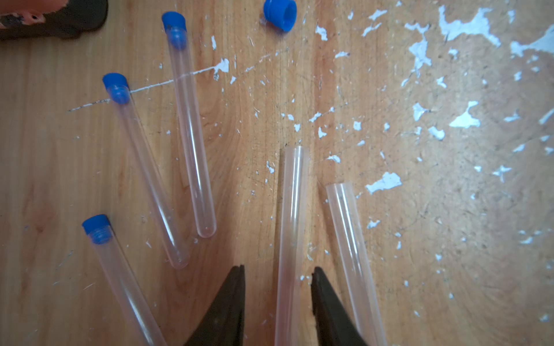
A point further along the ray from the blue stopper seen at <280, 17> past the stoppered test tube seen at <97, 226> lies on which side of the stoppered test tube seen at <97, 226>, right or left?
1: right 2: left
2

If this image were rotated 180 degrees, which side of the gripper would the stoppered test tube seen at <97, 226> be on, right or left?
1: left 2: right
2

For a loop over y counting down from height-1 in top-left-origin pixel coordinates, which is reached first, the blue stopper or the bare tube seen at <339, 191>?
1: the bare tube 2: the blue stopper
1

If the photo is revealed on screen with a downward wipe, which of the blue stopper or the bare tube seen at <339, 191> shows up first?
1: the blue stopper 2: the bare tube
1

